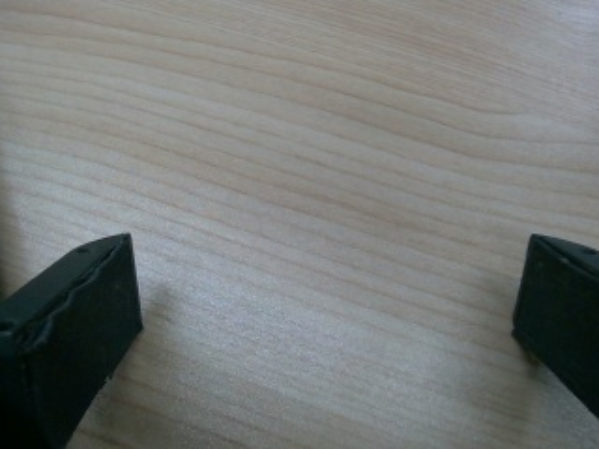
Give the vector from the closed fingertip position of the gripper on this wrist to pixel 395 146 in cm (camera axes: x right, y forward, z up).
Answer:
(2.2, 0.8, 2.9)

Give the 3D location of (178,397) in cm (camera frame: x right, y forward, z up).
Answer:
(-2.6, 8.8, -3.8)

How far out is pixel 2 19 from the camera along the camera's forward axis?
14.5 centimetres

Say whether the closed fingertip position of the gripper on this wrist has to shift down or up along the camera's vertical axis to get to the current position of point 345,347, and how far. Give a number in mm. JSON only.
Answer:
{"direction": "down", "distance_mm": 22}

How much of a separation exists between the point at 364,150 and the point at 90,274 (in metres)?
0.081

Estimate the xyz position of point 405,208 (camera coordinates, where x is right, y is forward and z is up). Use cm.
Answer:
(2.9, 11.1, 0.4)

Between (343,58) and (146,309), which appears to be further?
(343,58)

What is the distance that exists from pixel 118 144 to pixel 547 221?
0.123 meters

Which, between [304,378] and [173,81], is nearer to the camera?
[304,378]

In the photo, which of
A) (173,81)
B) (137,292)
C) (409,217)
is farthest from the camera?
(173,81)

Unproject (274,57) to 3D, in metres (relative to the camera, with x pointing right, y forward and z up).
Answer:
(-0.009, 0.137, 0.057)

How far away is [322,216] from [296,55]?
2.46 inches

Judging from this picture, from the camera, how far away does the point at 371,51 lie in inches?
5.47

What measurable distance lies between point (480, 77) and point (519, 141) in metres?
0.027

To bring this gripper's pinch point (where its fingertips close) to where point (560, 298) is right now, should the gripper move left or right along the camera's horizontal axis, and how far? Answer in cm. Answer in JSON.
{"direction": "right", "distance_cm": 4.1}

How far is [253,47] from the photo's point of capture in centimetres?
13.9

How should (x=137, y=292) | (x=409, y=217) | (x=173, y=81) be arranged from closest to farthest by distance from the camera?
(x=137, y=292) < (x=409, y=217) < (x=173, y=81)

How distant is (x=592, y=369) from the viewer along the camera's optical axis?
0.069 m

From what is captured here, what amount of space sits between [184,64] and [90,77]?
0.031m

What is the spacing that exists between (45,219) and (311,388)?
8.2 centimetres

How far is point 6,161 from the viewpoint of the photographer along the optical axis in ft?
0.382

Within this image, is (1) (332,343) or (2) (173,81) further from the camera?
(2) (173,81)

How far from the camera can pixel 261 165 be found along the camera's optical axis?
117 millimetres

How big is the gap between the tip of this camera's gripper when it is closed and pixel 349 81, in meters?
0.057

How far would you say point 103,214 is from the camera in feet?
0.357

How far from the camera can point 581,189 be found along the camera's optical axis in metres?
0.115

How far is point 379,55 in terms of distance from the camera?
0.454 ft
